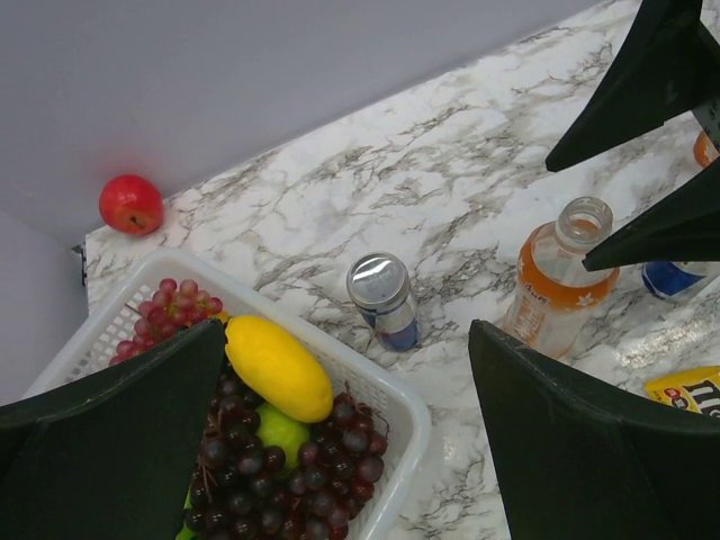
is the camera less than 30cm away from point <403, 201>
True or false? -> False.
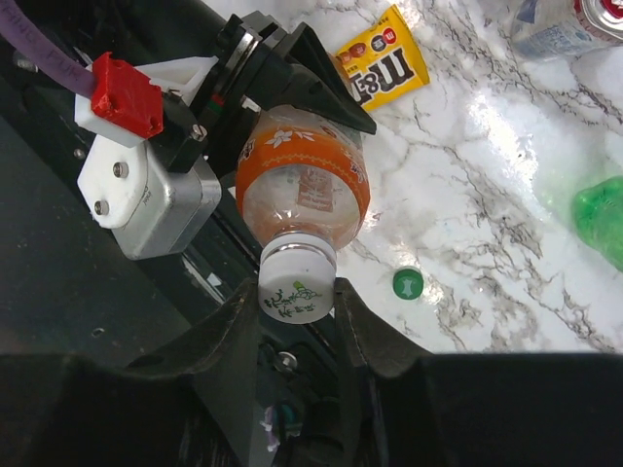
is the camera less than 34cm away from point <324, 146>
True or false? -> True.
